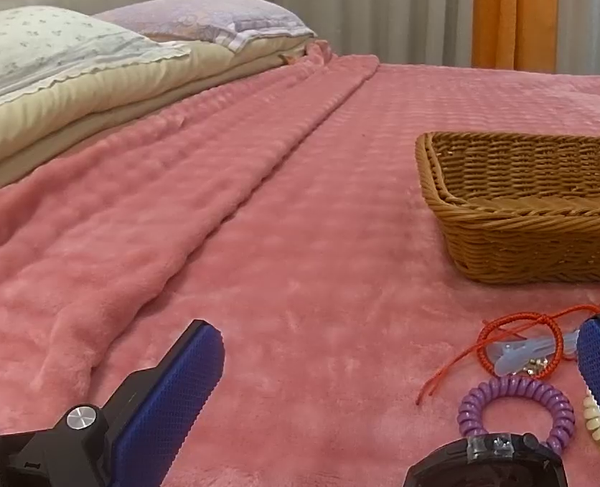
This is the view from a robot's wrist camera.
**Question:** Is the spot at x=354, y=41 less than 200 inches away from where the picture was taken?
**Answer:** yep

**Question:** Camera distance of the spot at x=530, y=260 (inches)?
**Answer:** It's roughly 9.4 inches from the lens.

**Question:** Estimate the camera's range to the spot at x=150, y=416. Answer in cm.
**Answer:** Looks like 8.0 centimetres.

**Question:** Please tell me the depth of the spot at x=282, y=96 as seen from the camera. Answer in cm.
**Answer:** Roughly 84.0 centimetres from the viewpoint.

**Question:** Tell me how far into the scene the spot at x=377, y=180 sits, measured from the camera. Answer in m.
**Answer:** 0.438 metres, roughly.

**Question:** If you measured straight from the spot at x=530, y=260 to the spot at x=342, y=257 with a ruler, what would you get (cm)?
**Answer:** Somewhere around 12.8 centimetres.

